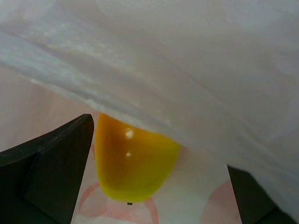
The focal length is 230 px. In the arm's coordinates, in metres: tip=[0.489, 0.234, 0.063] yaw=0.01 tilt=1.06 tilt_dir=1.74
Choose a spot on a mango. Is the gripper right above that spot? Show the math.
Mango: pixel (137, 167)
Spot straight below the gripper: (173, 122)
Gap right in the image ≈ -0.018 m
Gap up in the image ≈ -0.033 m
Image right, in the arm's axes = (cos(yaw), sin(yaw)) = (cos(0.01), sin(0.01)) = (1.000, 0.010)
Image up, in the arm's axes = (-sin(yaw), cos(yaw)) = (-0.010, 1.000)
Move = gap right · image right + gap up · image up = -0.018 · (1.000, 0.010) + (-0.033) · (-0.010, 1.000) = (-0.018, -0.033) m
Goal = tip + move = (0.489, 0.234) + (-0.018, -0.033) = (0.471, 0.201) m
Length of the move = √((-0.018)² + (-0.033)²) = 0.038 m
Lined up (within 0.02 m)? 0.038 ≥ 0.02, so no
